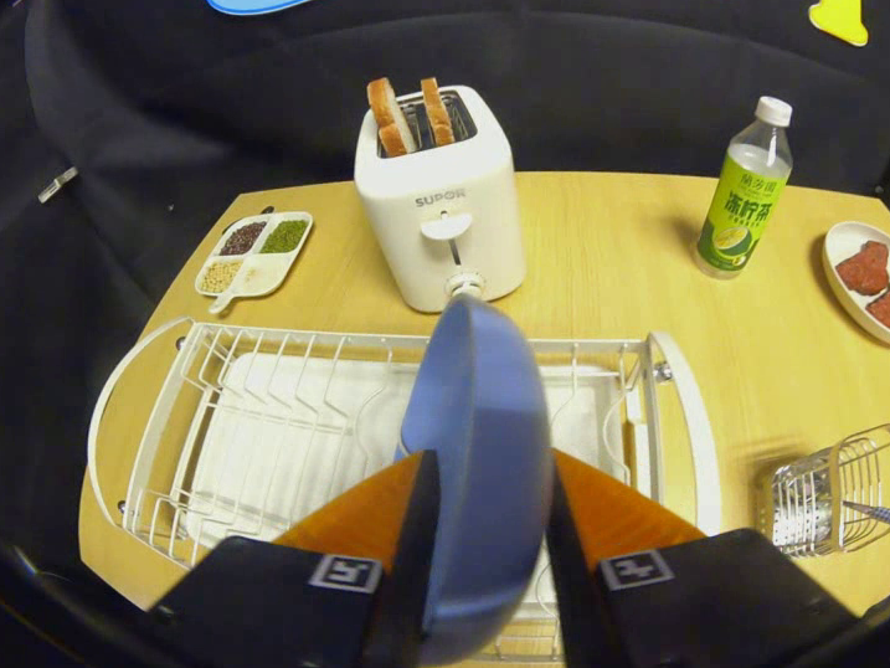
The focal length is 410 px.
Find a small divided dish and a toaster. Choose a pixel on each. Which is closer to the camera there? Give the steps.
Small divided dish: pixel (263, 266), depth ≈ 42.7 cm
Toaster: pixel (435, 191), depth ≈ 26.4 cm
Compare the depths: 26.4 < 42.7
Closer: toaster
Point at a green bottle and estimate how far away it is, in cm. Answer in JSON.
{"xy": [755, 175], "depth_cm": 27.2}
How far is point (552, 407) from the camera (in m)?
0.30
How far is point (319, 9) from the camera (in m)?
0.35
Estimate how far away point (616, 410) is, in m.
0.29
